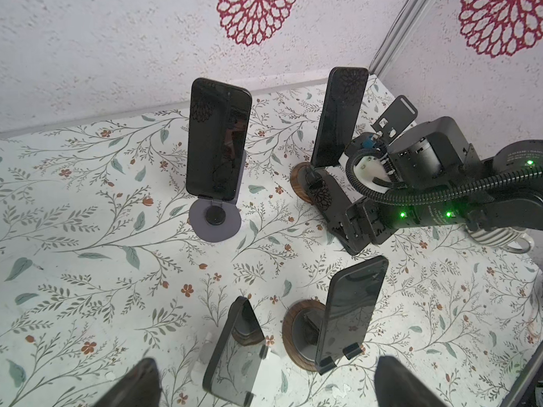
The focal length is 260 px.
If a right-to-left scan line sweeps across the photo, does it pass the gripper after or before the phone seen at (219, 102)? before
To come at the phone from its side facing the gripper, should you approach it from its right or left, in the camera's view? right
